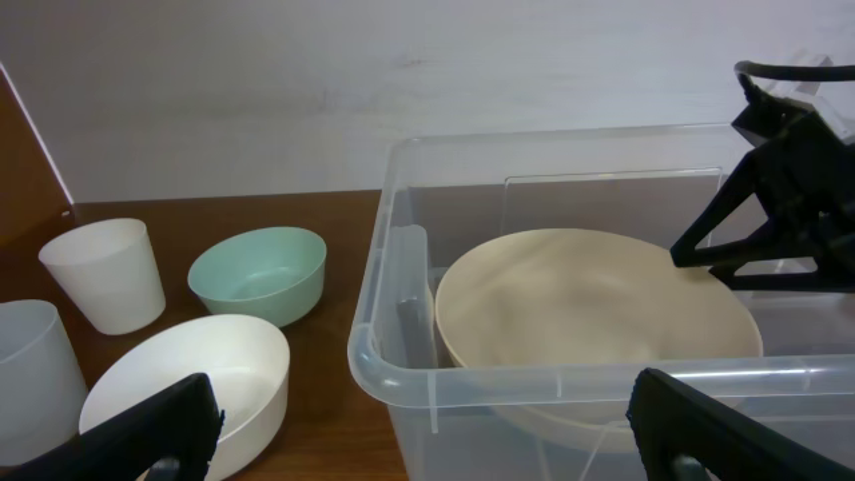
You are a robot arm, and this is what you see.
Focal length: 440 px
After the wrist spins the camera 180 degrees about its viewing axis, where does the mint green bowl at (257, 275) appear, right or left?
right

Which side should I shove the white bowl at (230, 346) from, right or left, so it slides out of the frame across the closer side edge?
right

